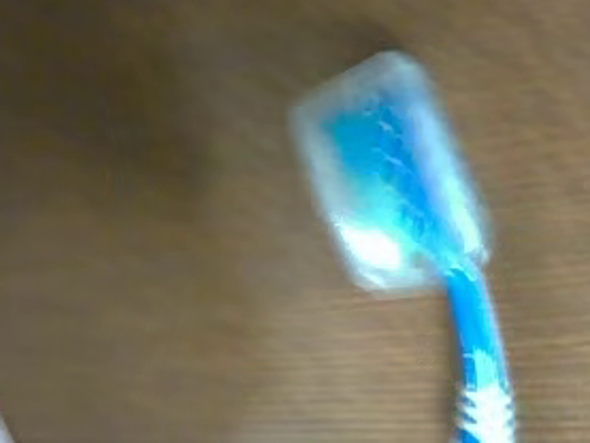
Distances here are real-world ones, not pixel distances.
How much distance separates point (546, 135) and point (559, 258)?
2.2 centimetres

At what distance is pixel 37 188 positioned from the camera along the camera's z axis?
0.537 ft

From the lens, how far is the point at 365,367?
0.144 m

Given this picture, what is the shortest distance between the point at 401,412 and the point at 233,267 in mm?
47

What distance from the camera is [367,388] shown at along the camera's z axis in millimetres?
145

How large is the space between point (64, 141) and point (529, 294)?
0.102 m

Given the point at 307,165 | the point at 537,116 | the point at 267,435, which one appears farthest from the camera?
the point at 267,435

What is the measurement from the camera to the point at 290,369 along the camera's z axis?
151 millimetres

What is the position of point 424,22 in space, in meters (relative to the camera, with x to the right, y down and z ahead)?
(0.022, -0.033, 0.118)

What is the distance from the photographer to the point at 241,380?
158 mm

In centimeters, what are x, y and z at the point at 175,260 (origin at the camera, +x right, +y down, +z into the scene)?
(-2.5, 0.9, 15.5)

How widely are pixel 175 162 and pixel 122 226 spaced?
22mm

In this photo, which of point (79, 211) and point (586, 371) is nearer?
point (586, 371)

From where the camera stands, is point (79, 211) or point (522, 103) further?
point (79, 211)

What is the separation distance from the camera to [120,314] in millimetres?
166

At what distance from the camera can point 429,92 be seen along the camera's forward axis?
0.121 metres

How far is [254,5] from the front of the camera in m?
0.130

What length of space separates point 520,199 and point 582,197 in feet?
0.035

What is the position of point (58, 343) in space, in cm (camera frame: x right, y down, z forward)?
(-5.8, 3.1, 17.7)

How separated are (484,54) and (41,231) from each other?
0.354 feet

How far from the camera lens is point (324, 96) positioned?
12.9 cm

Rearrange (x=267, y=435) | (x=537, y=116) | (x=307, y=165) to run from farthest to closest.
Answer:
(x=267, y=435) > (x=307, y=165) > (x=537, y=116)
